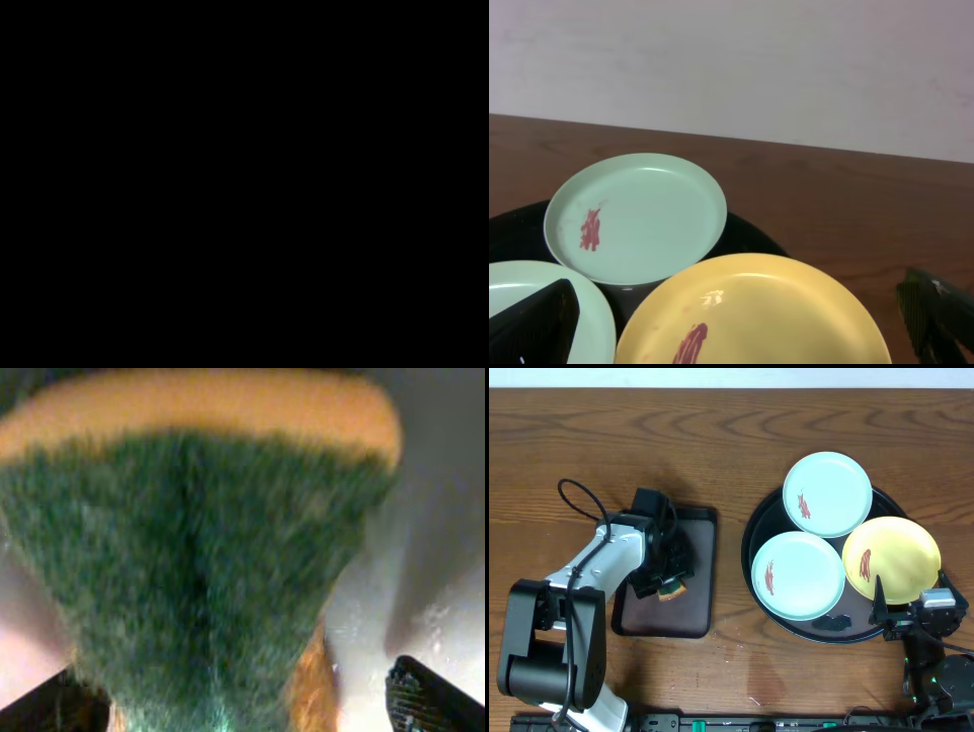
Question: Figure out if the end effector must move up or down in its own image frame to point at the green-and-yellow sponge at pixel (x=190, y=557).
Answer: up

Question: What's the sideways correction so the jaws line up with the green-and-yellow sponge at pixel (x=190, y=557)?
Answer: left by 0.8 cm

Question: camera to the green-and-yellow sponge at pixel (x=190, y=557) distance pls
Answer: 6.2 cm

